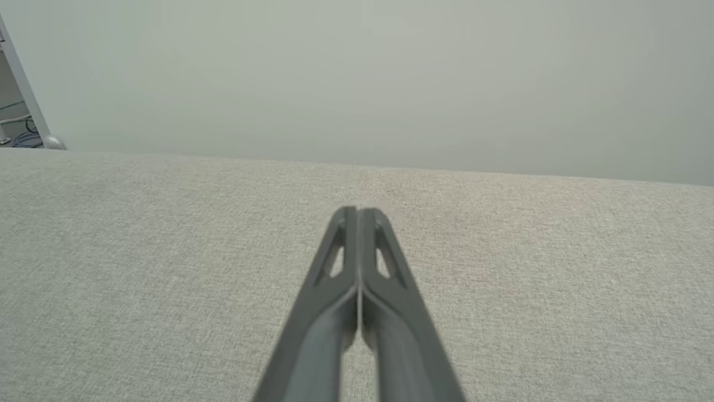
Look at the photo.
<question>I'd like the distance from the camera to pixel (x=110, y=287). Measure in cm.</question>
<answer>30.2 cm</answer>
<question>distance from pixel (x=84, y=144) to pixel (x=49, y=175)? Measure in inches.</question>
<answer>16.2 in</answer>
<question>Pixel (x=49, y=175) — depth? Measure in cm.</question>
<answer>44.4 cm</answer>
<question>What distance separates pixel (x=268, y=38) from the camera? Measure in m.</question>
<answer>0.613 m</answer>
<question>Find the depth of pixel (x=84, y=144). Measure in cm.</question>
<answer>80.0 cm</answer>
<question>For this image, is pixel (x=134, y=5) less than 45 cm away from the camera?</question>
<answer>no</answer>
